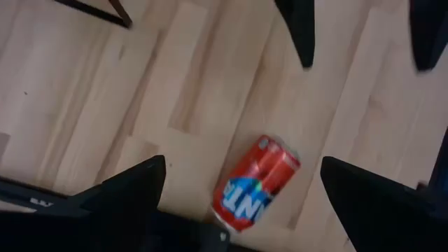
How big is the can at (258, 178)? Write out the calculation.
Real span ~ 12.0 cm
Edges: (221, 222), (286, 146)
Span in the image = sqrt((286 - 221)**2 + (222 - 146)**2) = 100 px
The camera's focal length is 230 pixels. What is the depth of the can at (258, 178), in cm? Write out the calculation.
Depth = focal length * real span / span in the image = 230 * 12.0 / 100 = 27.6 cm
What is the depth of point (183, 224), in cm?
30.0
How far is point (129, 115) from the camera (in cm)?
30.9
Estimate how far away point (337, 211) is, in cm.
9.5
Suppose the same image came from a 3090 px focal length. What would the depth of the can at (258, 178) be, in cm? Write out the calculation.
Depth = focal length * real span / span in the image = 3090 * 12.0 / 100 = 370.8 cm
